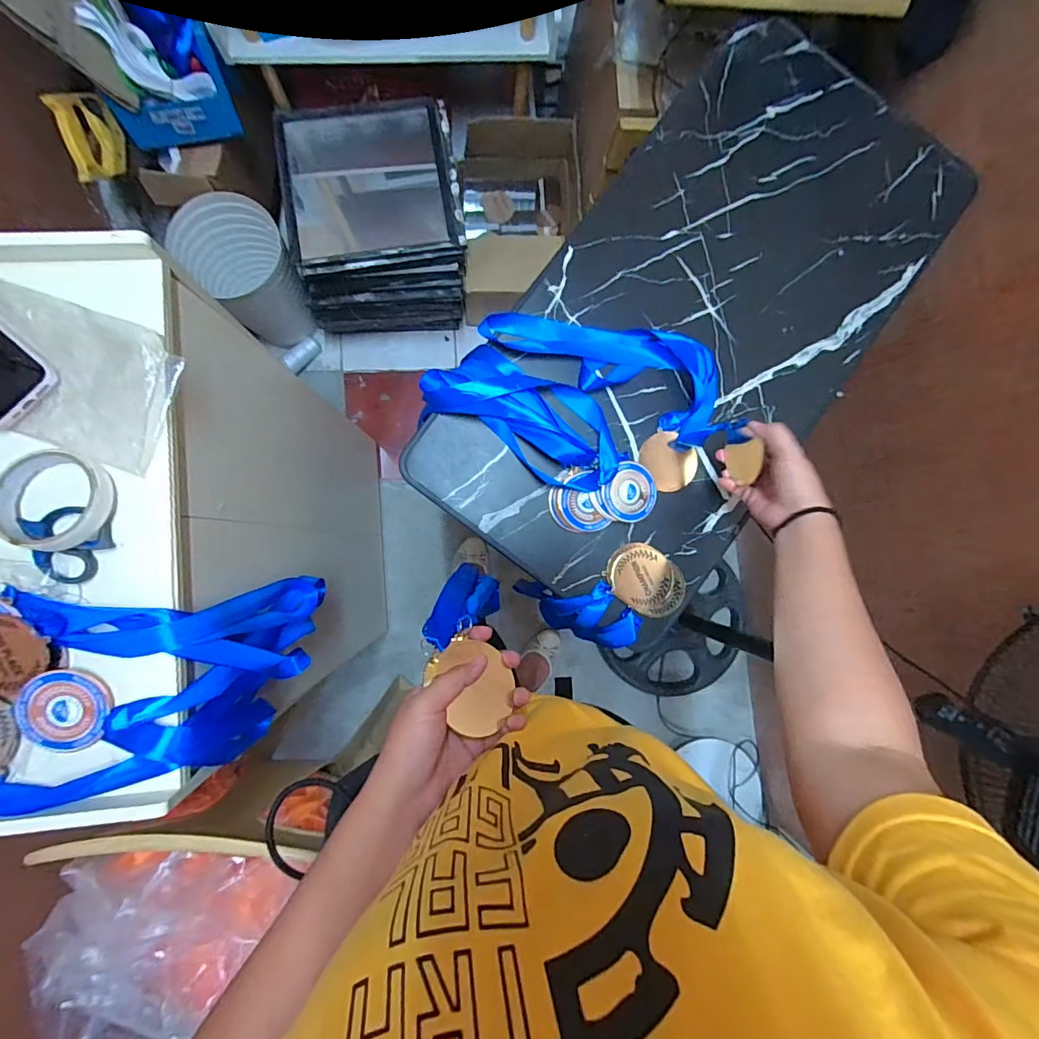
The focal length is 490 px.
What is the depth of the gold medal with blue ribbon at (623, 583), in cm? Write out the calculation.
Edges: (544, 623), (683, 575)
Real span ≈ 18.1 cm
Span in pixels = sqrt((683 - 544)^2 + (623 - 575)^2) = 147 px
Distance = focal length * real span / span in pixels = 490 * 18.1 / 147 = 60.3 cm
